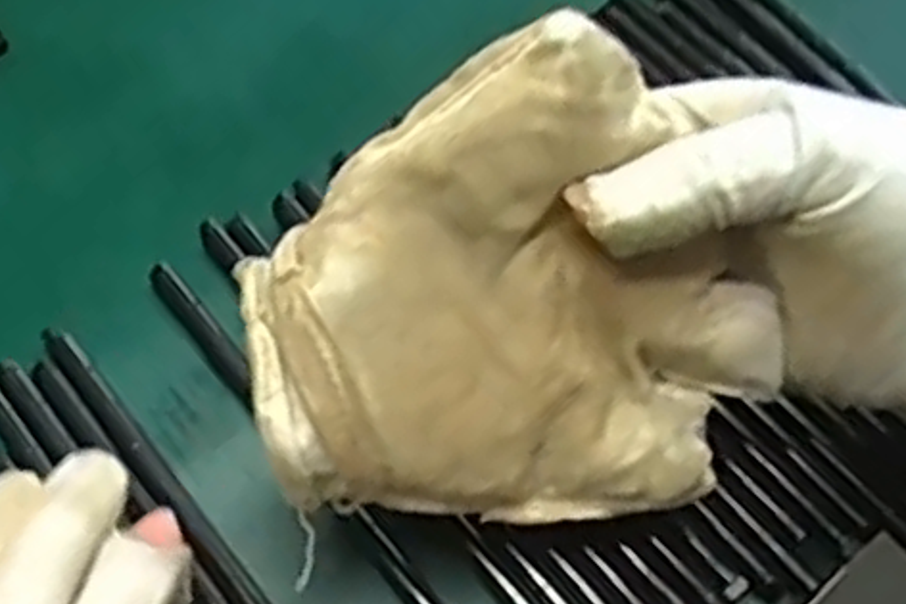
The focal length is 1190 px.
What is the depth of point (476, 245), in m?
0.249
